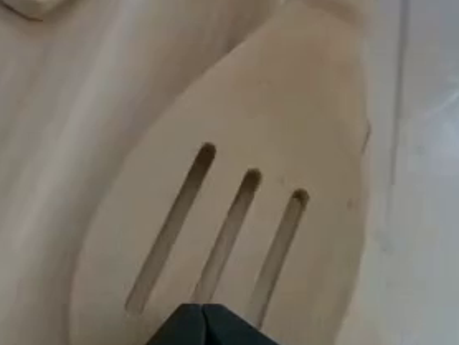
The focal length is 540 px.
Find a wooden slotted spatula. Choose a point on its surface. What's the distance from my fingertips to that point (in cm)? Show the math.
Where the fingertips would meet: pixel (202, 329), depth ≈ 11.0 cm
Wooden slotted spatula: pixel (227, 228), depth ≈ 12.2 cm
Forward = object depth - fingertip depth = 12.2 - 11.0 = 1.2 cm
Right of the fingertips ≈ 0.7 cm
Down from the fingertips ≈ -2.1 cm
Total distance = sqrt(forward^2 + right^2 + down^2) = sqrt(1.2^2 + 0.7^2 + (-2.1)^2) = 2.5 cm
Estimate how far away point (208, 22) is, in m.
0.15
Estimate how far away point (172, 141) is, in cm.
12.7
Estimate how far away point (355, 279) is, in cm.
12.4
